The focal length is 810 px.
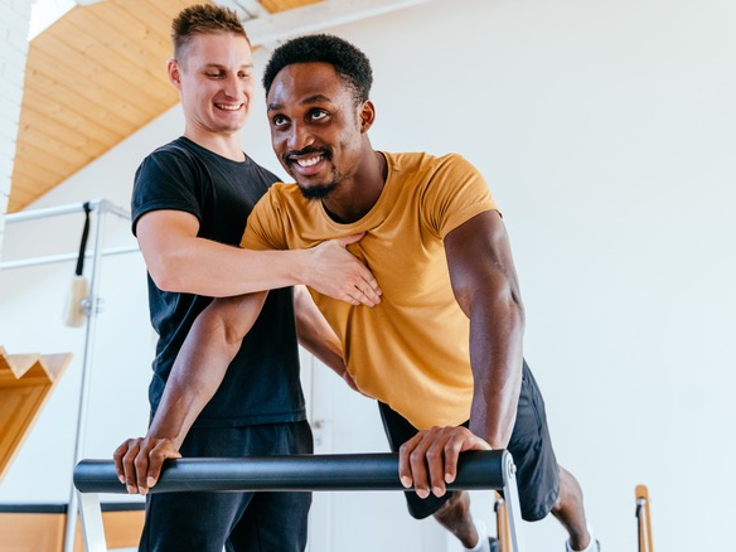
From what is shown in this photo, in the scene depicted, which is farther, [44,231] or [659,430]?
[44,231]

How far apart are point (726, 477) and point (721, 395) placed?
0.37m

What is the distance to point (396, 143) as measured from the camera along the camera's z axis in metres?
4.72

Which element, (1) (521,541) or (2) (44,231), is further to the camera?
(2) (44,231)

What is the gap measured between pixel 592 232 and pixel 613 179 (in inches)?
11.7

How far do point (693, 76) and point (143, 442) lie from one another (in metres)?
3.80

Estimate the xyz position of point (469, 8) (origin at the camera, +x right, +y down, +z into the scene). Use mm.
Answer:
(593, -1565, 4732)

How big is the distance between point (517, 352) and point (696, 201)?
3099 millimetres

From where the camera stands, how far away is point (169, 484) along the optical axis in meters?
1.13

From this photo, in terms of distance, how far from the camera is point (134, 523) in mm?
2893

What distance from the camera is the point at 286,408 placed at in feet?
5.36

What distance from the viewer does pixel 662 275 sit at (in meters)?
3.97

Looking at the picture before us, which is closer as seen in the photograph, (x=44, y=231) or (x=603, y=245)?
(x=603, y=245)

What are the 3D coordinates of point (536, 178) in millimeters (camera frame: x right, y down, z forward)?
(900, -522, 4324)

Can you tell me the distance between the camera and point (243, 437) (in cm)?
160

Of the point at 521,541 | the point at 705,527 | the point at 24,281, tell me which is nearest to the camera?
the point at 521,541

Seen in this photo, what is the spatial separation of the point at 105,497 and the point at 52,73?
242 centimetres

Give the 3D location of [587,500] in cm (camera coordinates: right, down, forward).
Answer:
(105, 108, 387)

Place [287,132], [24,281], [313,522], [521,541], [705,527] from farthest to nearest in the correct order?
[24,281]
[313,522]
[705,527]
[287,132]
[521,541]

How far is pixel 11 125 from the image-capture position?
3283 millimetres

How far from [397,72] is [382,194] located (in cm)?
345

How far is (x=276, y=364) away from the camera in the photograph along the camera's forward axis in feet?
5.48

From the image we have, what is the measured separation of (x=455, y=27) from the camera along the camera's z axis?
187 inches
